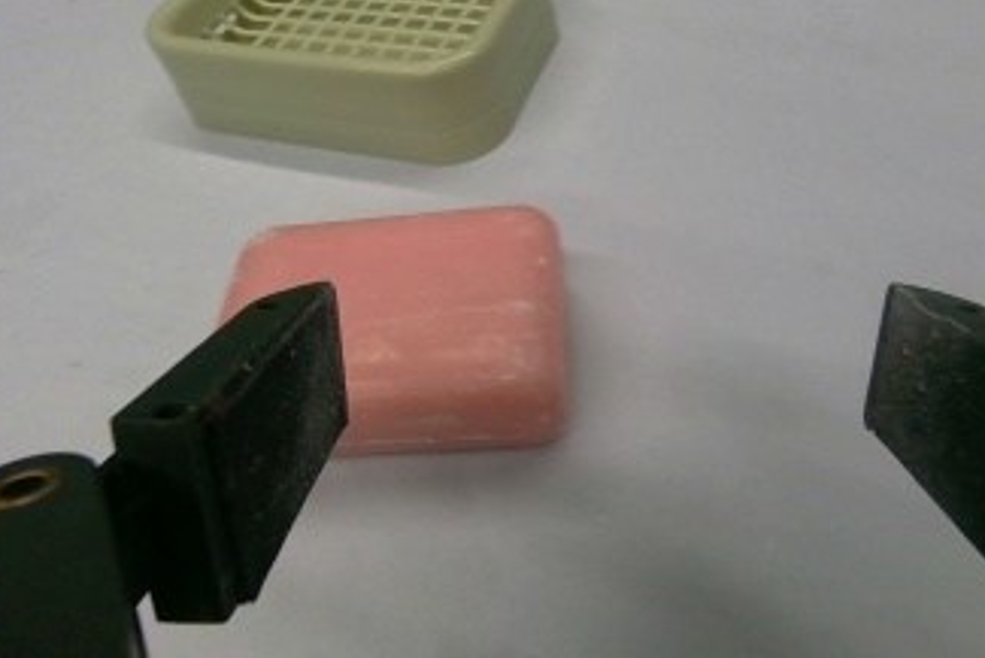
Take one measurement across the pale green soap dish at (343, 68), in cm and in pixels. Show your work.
True size ≈ 12.8 cm
Edges: (153, 47), (553, 47)
Size in the image = 553 − 153 = 400 px
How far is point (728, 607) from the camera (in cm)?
12.8
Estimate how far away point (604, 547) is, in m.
0.137
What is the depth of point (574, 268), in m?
0.178
